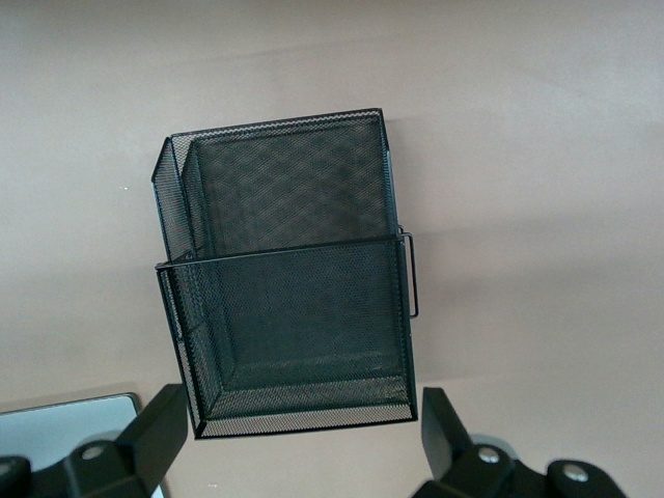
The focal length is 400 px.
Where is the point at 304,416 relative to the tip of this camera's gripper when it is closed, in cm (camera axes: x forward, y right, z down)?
(28.2, -2.3, 12.5)

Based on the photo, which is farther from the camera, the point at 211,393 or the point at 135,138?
the point at 135,138

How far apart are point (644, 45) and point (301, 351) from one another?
58.3cm

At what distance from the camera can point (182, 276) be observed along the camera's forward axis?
438mm

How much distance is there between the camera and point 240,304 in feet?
1.843

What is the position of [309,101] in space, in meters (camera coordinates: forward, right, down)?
(0.508, -0.032, -0.190)

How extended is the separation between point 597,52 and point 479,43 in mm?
143

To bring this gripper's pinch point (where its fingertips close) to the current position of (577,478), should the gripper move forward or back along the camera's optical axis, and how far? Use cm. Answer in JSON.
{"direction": "back", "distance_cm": 7.1}

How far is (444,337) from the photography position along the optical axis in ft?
1.853

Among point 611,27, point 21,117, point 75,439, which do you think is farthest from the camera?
point 75,439

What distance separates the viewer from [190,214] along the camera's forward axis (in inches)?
19.18

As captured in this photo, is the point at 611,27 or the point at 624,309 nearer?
the point at 611,27

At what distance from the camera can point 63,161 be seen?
53.5cm

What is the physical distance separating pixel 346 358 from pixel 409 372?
15.0cm

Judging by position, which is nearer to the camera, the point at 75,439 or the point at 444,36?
the point at 444,36

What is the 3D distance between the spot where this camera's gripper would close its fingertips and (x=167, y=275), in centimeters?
29.5

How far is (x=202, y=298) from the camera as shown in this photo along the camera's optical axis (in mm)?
496

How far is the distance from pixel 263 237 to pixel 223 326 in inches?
5.39

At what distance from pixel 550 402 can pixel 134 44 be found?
2.452 feet

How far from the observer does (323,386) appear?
510mm

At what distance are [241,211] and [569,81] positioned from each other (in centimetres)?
44.6

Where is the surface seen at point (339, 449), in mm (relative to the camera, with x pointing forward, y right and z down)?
(606, 8, 302)

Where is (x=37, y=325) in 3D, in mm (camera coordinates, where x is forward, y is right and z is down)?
(583, -435, 109)

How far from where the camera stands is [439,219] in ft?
1.746

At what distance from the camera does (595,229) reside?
1.729ft

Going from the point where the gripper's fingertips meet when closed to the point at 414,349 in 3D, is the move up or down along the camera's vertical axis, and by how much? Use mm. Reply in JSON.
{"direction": "down", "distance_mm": 80}

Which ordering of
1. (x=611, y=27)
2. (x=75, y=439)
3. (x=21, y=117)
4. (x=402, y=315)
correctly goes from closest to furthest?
(x=402, y=315)
(x=611, y=27)
(x=21, y=117)
(x=75, y=439)
